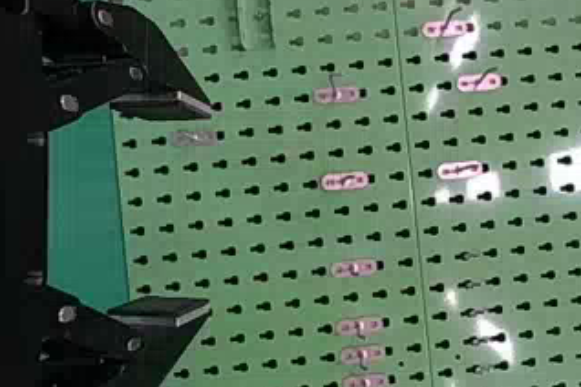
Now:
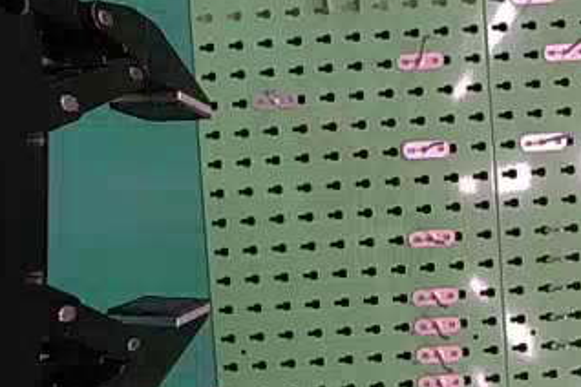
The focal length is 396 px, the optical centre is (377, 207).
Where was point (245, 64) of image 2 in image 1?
hidden
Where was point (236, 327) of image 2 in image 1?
hidden
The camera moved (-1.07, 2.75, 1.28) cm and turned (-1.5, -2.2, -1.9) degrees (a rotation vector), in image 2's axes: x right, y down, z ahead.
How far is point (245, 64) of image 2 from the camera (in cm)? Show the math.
Same point in image 1: hidden, so can't triangulate
Depth: about 69.2 cm
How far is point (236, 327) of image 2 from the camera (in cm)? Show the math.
Same point in image 1: hidden, so can't triangulate
Depth: about 70.4 cm
